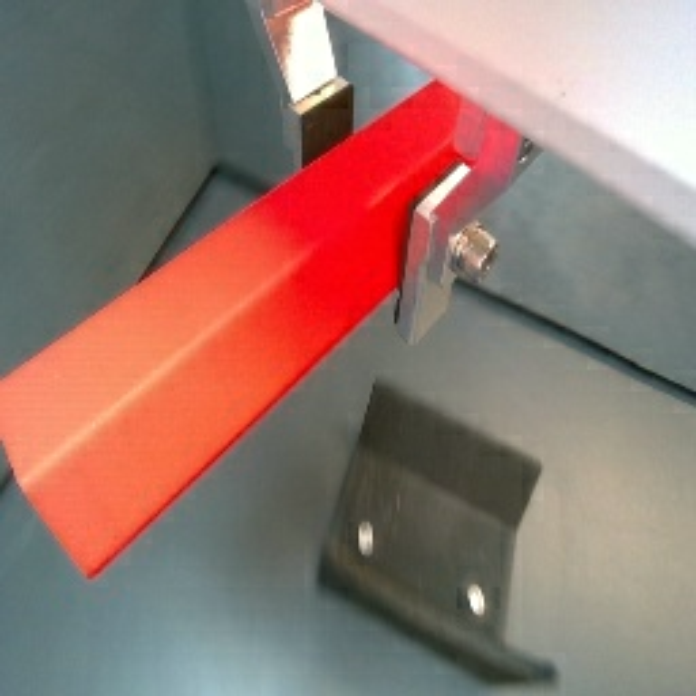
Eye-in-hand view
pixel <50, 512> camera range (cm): 8.8
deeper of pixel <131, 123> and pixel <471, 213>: pixel <131, 123>
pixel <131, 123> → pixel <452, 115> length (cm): 30.2
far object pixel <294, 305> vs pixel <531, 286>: pixel <531, 286>
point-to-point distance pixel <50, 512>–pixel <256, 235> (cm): 6.8
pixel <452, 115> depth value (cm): 14.9
